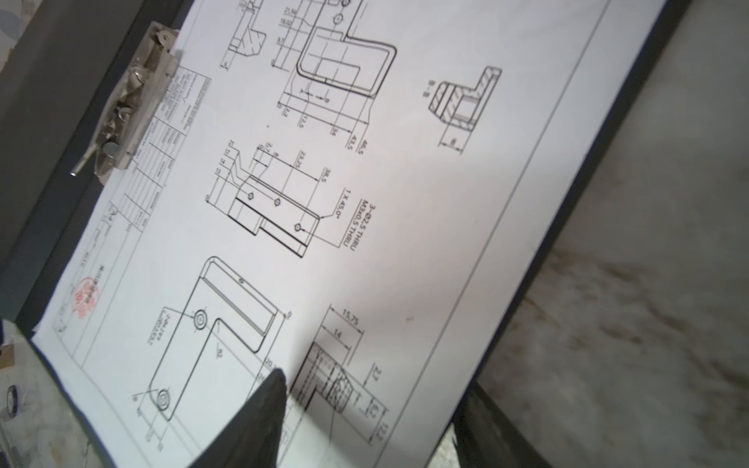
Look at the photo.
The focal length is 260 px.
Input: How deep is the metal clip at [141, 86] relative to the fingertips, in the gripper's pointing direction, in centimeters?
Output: 12.6 cm
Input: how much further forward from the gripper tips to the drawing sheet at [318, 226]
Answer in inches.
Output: 1.4 in
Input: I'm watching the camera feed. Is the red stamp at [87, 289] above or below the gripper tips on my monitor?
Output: Above
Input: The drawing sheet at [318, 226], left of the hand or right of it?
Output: Left
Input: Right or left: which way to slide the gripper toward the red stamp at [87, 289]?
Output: Left
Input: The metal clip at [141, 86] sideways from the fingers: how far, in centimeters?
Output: Left 14.2 cm
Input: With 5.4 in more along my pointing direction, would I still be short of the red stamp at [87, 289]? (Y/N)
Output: N
